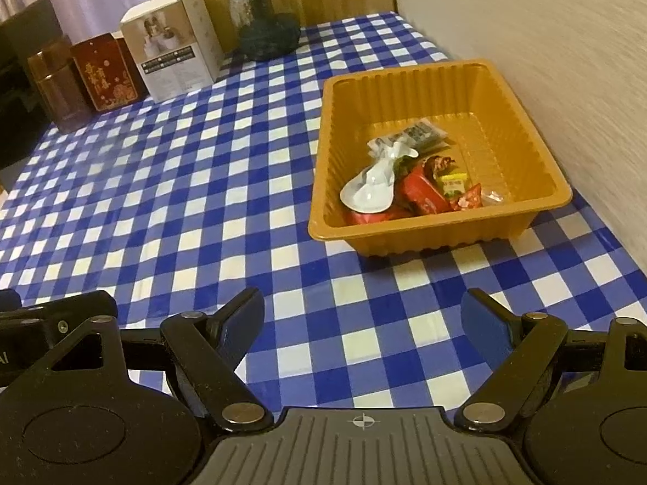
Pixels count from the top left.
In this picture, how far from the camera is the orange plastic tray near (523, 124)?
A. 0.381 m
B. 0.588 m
A. 0.381 m

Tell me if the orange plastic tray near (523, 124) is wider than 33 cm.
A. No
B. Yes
A. No

